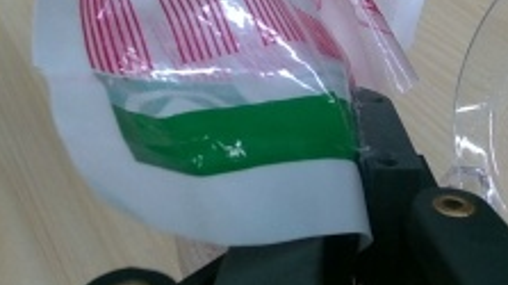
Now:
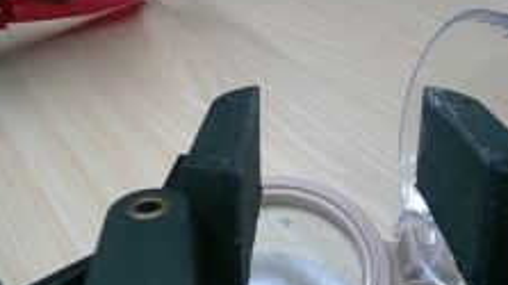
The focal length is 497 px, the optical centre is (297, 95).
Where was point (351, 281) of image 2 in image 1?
hidden
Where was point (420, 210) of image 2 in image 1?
[473, 167]
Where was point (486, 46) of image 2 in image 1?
out of view
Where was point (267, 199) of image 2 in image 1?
hidden
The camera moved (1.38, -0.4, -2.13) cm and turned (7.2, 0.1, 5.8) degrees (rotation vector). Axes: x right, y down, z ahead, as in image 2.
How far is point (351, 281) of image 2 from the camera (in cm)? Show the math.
In image 1: hidden, so can't triangulate
Estimated depth ≈ 17.5 cm
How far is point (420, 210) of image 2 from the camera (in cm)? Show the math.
In image 1: (473, 167)
Lens distortion: small
Corrected for the turn = (473, 167) rotated by (-7.2, -0.1, -5.8) degrees = (486, 213)
Disparity in x = 486 - 420 = 66 px
Pixels from centre = 486 - 297 = 189 px
Depth = (focal length * move right - pixels from centre * move ahead) / disparity = (497 * 1.38 - 189 * (-2.13)) / 66 = (685.86 - (-402.57)) / 66 = 1088.43 / 66 = 16.5 cm
